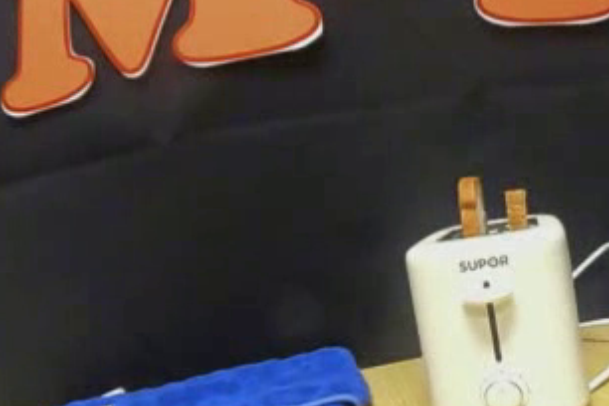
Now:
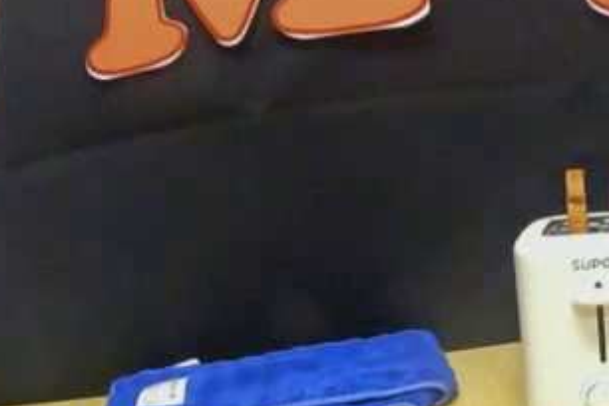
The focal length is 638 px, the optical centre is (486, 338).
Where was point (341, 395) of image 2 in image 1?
out of view
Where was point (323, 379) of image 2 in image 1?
[239, 398]
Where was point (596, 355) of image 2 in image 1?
[490, 354]
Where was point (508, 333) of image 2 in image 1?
[413, 342]
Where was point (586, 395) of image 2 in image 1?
[484, 394]
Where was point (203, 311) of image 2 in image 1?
[124, 340]
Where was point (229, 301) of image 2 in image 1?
[148, 329]
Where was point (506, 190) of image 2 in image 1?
[408, 202]
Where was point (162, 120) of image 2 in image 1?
[77, 153]
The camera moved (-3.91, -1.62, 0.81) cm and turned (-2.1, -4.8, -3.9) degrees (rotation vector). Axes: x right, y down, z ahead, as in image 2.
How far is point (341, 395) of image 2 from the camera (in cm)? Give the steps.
In image 1: out of view, so can't triangulate
Estimated depth ≈ 59.7 cm
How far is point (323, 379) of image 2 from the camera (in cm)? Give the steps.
In image 1: (239, 398)
Lens distortion: too large to triangulate
Estimated depth ≈ 64.1 cm
